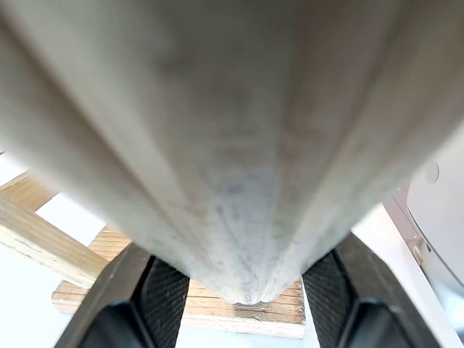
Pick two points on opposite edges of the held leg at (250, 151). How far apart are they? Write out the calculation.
Physical size ~ 8.8 cm
Endpoints: (9, 151), (433, 151)
Apparent size = 433 - 9 = 424 px
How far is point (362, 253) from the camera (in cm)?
6.2
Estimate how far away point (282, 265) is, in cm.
7.0
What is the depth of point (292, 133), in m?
0.040
